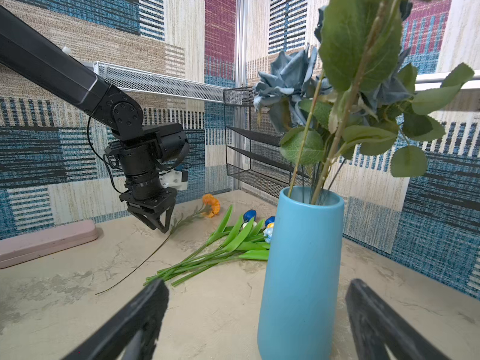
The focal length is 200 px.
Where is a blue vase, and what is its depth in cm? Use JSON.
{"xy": [303, 266], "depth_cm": 21.0}
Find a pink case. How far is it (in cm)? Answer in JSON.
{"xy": [19, 249], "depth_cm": 41.0}
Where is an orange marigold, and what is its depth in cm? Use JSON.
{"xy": [209, 200], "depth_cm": 65.2}
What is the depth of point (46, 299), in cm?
34.0
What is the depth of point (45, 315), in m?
0.313
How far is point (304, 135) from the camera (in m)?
0.189
